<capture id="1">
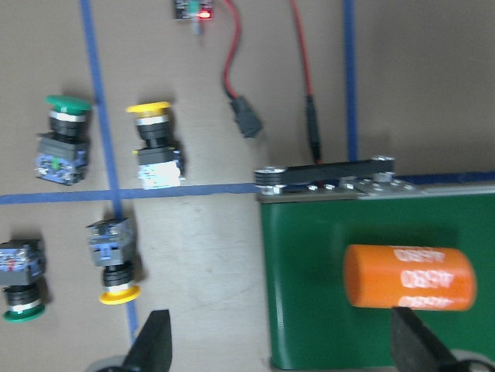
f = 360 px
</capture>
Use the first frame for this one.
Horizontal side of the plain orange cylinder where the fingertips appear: left
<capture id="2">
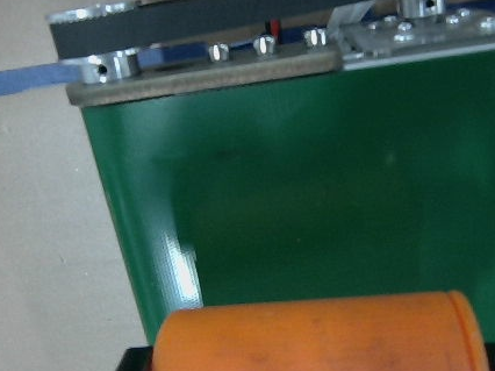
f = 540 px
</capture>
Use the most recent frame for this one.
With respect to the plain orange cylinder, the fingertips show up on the left side of the frame.
